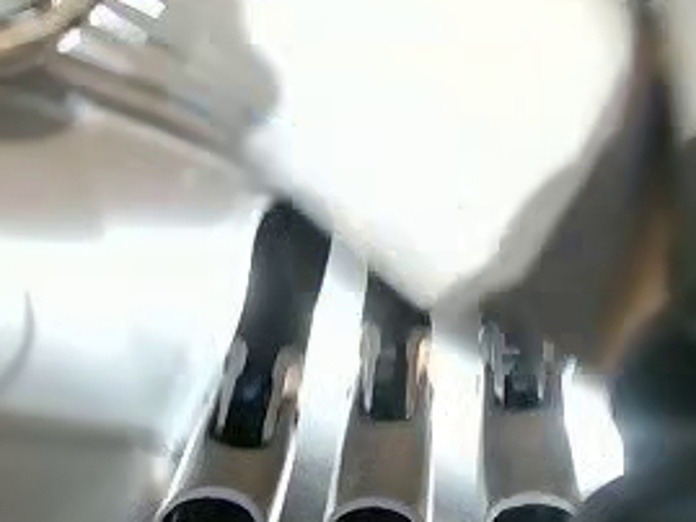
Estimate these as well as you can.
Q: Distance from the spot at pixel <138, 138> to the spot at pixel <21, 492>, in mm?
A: 160
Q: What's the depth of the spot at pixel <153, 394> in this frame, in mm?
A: 406
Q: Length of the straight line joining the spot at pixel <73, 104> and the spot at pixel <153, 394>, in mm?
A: 144
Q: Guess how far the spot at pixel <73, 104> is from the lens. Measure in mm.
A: 352
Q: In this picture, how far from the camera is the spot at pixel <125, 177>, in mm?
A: 373
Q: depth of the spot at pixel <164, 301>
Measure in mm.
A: 398
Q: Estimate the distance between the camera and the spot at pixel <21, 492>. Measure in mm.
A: 372
